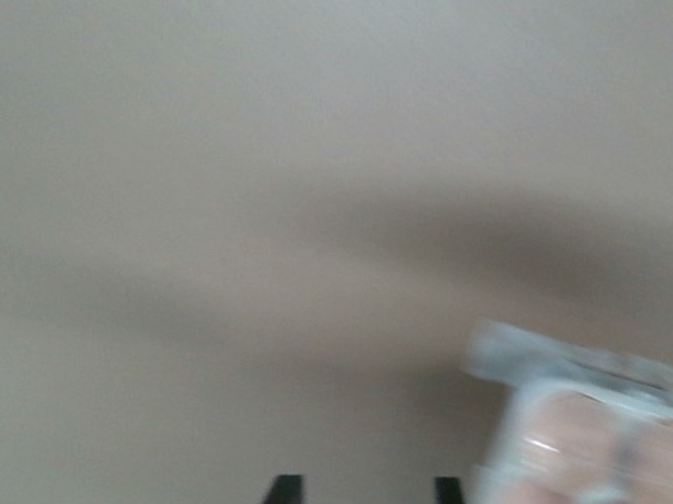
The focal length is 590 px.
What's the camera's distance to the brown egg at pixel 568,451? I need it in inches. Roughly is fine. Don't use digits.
eleven inches
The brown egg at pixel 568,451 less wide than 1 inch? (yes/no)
no
